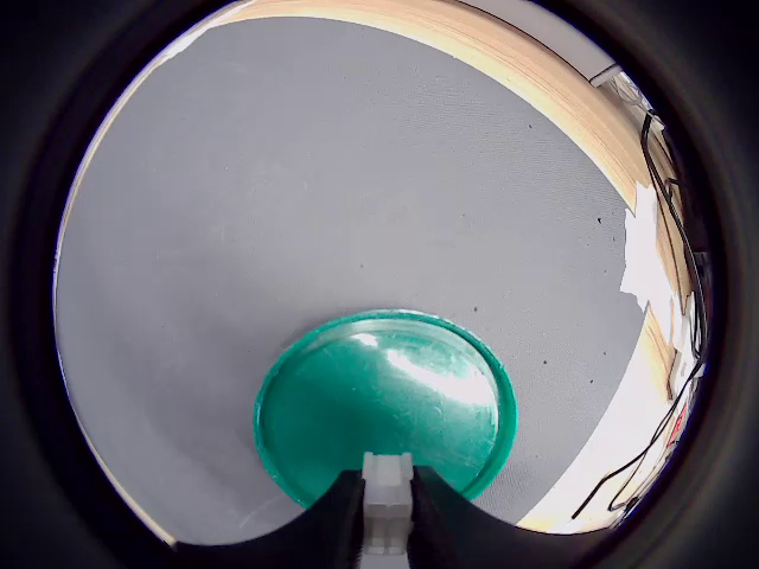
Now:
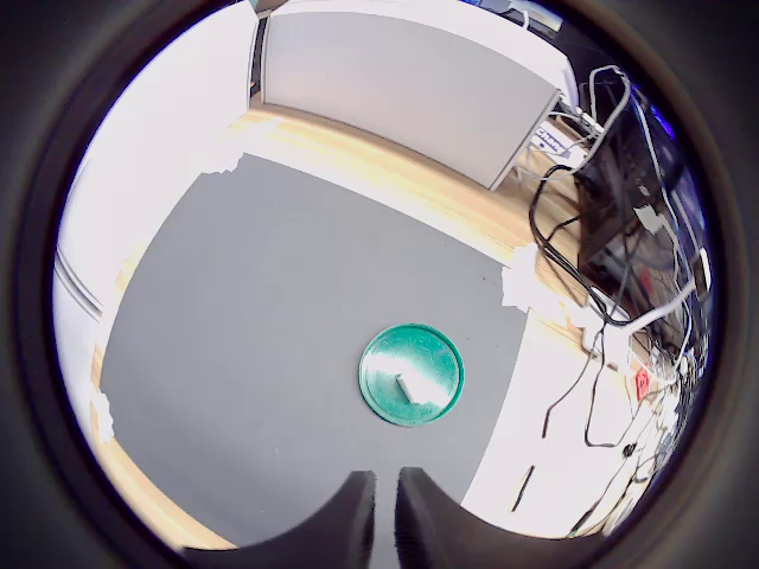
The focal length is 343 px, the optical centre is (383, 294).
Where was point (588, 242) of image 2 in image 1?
[694, 225]
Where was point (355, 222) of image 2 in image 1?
[324, 55]
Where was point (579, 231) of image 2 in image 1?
[680, 199]
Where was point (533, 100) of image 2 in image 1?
out of view
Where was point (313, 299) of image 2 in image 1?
[188, 218]
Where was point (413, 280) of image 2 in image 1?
[441, 182]
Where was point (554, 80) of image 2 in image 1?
out of view
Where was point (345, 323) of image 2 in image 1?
[238, 282]
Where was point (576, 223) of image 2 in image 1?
[677, 187]
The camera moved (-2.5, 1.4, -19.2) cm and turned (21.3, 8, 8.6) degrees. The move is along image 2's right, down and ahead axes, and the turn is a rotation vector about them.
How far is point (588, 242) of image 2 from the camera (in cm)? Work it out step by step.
Match in image 1: (694, 225)
Lens distortion: too large to triangulate
Depth ≈ 33.8 cm
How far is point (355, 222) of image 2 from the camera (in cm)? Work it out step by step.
Match in image 1: (324, 55)
Lens distortion: too large to triangulate
Depth ≈ 31.4 cm
